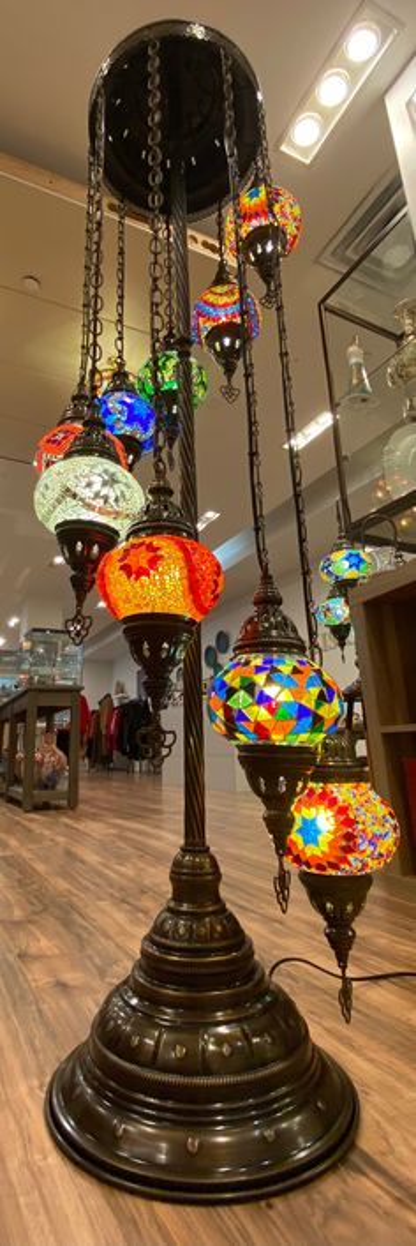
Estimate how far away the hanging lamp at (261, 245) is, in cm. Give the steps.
Opposite edges: (261, 182), (271, 304)
Real size ≈ 23.9 cm
Size in the image = √((271 - 261)² + (304 - 182)²) = 122 px
Focal length ≈ 560 px
Distance from the camera = focal length × real size / size in the image = 560 × 23.9 / 122 = 109.7 cm
